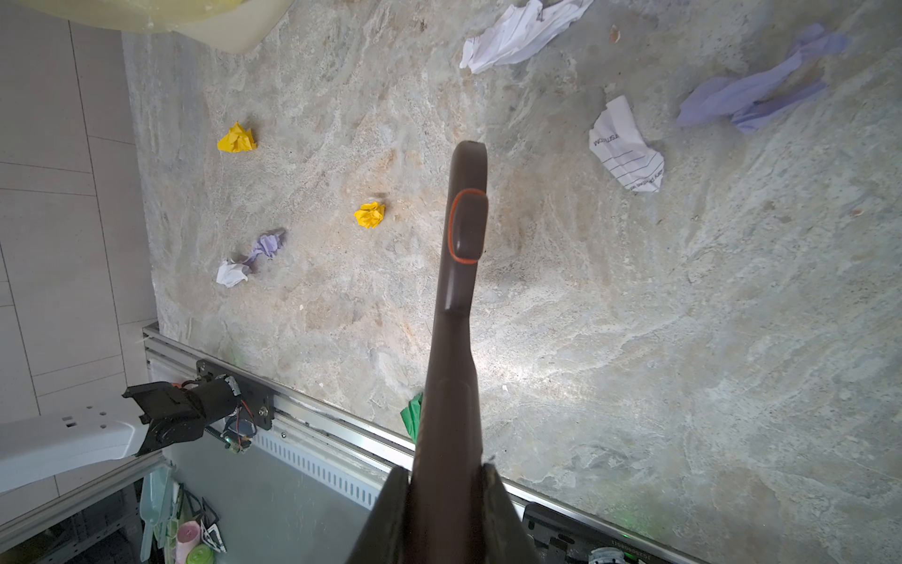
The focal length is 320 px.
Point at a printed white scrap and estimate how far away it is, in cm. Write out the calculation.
Position in the image: (627, 146)
Opposite edges: (601, 112), (650, 192)
Size in the image = √((650 − 601)² + (192 − 112)²) = 94 px
Physical size ≈ 7.3 cm
Depth = focal length × physical size ÷ size in the image = 320 × 7.3 ÷ 94 = 24.9 cm
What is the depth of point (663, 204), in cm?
25.3
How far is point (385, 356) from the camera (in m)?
0.405
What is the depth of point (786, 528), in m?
0.252
